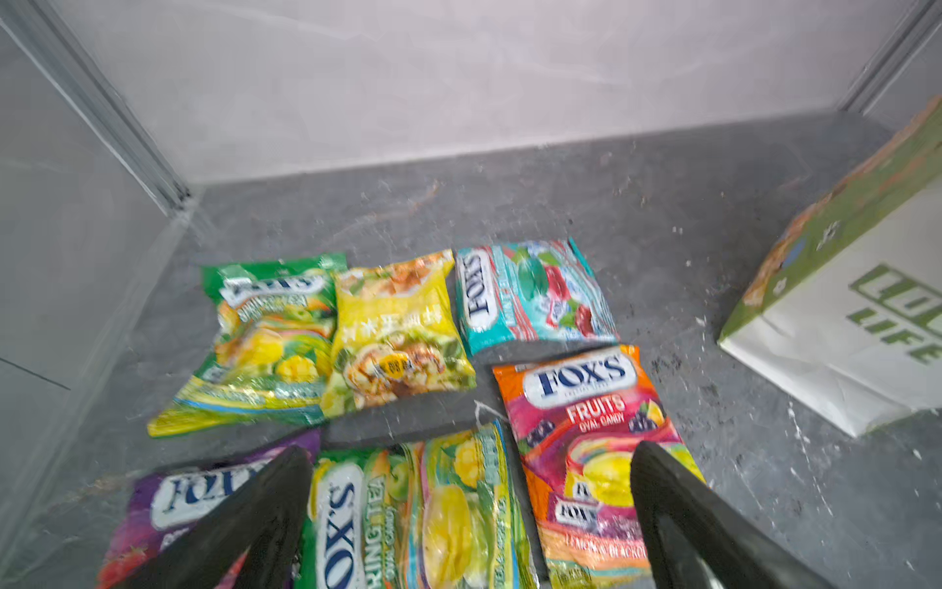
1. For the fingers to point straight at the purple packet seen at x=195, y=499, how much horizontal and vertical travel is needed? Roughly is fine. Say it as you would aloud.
Nineteen centimetres to the left; fourteen centimetres down
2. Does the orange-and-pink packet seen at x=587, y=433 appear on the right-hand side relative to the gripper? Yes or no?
Yes
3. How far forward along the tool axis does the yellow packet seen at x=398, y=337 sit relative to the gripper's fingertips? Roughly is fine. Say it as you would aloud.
Seventeen centimetres
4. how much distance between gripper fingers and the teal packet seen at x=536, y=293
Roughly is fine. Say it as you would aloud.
Twenty-four centimetres
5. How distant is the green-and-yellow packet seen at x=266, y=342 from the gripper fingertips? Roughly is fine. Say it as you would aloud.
Twenty-six centimetres
